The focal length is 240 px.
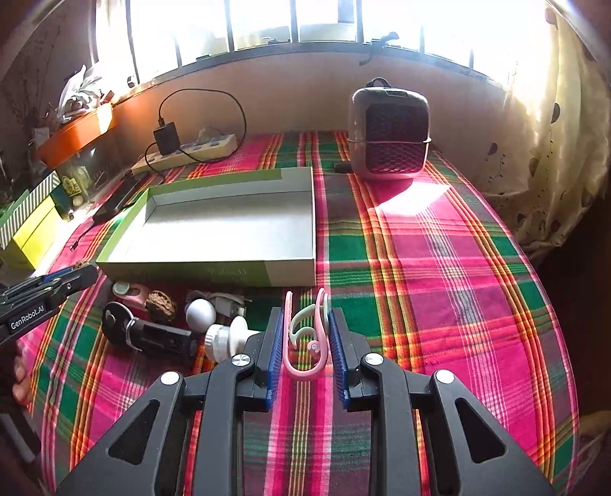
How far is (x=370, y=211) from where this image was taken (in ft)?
0.849

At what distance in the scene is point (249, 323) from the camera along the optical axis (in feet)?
0.575

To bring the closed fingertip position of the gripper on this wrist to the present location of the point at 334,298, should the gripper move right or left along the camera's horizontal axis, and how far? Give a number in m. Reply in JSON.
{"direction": "right", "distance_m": 0.024}

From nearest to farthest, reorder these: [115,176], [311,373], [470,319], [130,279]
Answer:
[311,373], [470,319], [130,279], [115,176]

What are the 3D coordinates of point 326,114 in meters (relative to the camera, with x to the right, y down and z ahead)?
(0.050, -0.316, 0.454)

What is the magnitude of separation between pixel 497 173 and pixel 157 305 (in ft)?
2.487

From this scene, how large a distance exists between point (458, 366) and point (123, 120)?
2.708ft

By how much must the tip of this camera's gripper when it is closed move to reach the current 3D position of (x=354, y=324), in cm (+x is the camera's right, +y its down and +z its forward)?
(3.7, 1.5, 4.1)

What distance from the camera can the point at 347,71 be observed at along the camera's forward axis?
1.225 ft

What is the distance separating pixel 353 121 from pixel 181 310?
290 millimetres

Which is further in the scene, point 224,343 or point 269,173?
point 269,173

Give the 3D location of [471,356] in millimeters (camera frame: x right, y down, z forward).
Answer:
(131, 78, 137)

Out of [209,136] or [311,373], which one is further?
[209,136]

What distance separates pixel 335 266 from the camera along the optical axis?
0.687 ft

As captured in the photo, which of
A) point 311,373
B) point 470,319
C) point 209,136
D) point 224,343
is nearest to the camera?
point 311,373

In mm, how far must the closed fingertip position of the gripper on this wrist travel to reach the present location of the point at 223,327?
61

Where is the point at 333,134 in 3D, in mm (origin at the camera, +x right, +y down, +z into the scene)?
(67, -269, 468)

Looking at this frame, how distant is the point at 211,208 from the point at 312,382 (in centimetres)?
23.6

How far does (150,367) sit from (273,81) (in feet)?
1.762

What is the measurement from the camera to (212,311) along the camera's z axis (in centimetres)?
16.7

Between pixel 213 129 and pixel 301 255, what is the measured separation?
1.406 ft

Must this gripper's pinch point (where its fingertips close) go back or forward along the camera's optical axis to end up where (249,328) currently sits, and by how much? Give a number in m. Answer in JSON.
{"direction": "forward", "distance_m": 0.043}

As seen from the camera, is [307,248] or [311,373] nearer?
[311,373]

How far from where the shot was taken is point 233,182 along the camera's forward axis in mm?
279

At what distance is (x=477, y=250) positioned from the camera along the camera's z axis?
0.212 metres

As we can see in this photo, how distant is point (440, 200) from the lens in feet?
0.913

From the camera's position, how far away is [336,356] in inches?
3.34
